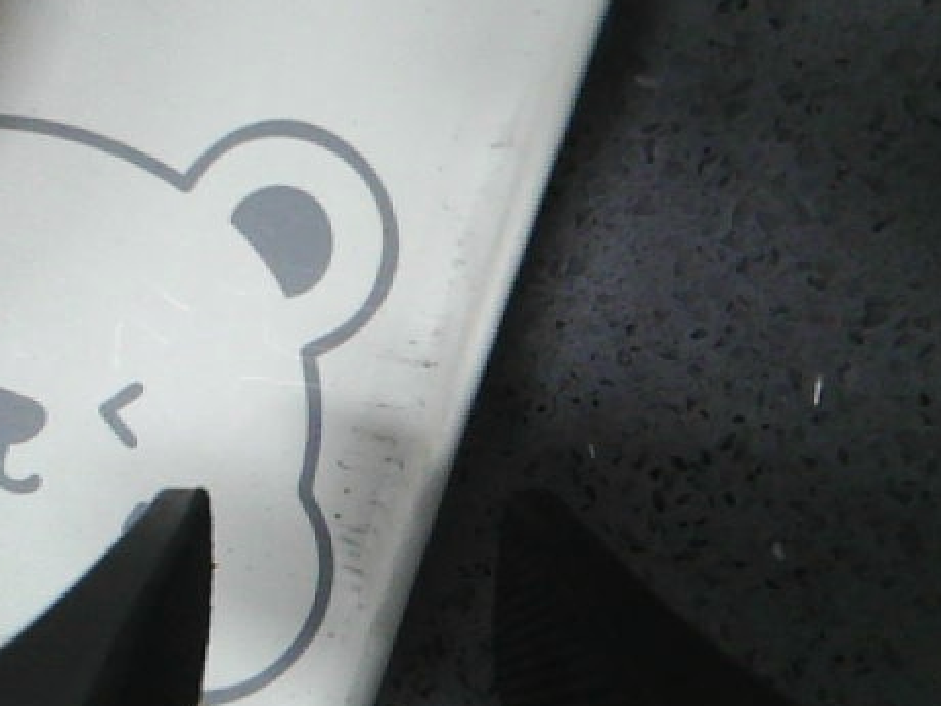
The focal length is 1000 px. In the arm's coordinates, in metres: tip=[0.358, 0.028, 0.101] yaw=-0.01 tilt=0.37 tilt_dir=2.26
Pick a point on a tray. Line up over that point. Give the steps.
Tray: pixel (162, 199)
Spot straight below the gripper: (399, 503)
Offset right in the image ≈ -0.038 m
Offset up in the image ≈ 0.043 m
Image right, in the arm's axes = (cos(yaw), sin(yaw)) = (cos(-0.01), sin(-0.01)) = (1.000, -0.010)
Image up, in the arm's axes = (-sin(yaw), cos(yaw)) = (0.010, 1.000)
Move = offset right * image right + offset up * image up = -0.038 * (1.000, -0.010) + 0.043 * (0.010, 1.000) = (-0.038, 0.043) m
Target = tip + move = (0.358, 0.028) + (-0.038, 0.043) = (0.320, 0.071) m
Length of the move = sqrt((-0.038)^2 + 0.043^2) = 0.057 m
Lined up before moving (within 0.02 m)? 0.057 >= 0.02, so no
